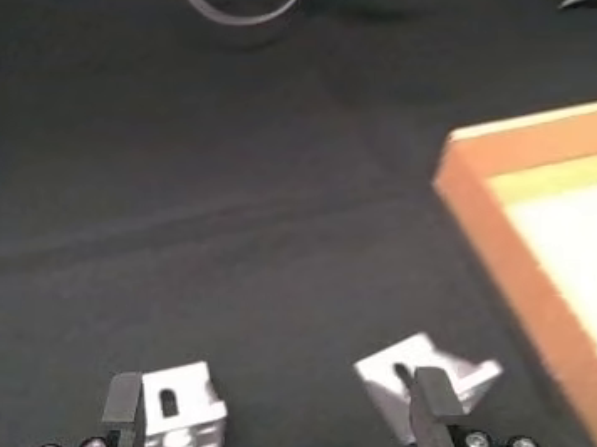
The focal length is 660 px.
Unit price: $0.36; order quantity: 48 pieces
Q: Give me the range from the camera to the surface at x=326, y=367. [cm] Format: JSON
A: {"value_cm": 30.3}
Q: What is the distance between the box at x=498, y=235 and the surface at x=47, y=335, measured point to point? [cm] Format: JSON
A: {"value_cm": 21.7}
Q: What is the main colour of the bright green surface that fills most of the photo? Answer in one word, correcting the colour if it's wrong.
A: Black
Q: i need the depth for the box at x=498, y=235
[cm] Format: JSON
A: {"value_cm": 33.0}
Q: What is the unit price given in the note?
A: The unit price is $0.36.
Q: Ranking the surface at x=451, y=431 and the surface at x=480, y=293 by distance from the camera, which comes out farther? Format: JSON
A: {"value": "surface at x=480, y=293"}
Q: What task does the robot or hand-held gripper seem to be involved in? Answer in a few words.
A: Possibly moving items near a box
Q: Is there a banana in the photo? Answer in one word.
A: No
